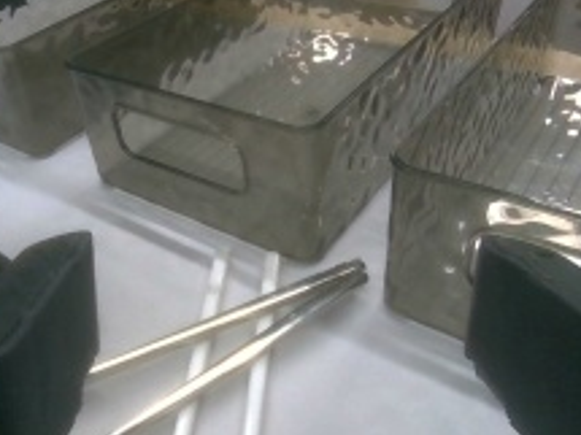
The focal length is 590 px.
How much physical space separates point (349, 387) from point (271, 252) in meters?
0.083

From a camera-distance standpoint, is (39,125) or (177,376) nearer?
(177,376)

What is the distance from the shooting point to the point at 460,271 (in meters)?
0.227

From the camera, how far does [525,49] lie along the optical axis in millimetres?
348

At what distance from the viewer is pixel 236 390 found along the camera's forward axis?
9.13 inches

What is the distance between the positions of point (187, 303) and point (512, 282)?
198 mm

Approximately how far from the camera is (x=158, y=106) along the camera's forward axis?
27.4cm

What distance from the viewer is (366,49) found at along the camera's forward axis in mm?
476

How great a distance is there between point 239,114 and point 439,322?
120 mm

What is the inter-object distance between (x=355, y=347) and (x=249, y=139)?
98 mm

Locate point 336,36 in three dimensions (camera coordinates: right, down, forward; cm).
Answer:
(3.7, -15.1, 49.9)

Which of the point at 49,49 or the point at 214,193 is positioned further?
the point at 49,49

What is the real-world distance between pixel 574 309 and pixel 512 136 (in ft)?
1.015

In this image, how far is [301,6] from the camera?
1.590 feet

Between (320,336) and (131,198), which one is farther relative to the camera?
(131,198)

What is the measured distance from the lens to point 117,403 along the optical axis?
226mm

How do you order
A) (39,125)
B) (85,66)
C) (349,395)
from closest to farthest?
(349,395), (85,66), (39,125)

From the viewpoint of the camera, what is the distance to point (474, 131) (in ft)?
1.003

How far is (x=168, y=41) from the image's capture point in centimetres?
36.3

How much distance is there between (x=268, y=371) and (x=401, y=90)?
15.6 centimetres

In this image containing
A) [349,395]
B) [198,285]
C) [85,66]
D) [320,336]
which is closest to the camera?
[349,395]

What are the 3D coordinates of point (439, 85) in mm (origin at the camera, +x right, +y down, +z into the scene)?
(86, -78, 358)

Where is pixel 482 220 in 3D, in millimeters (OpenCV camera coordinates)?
(65, 1, 208)
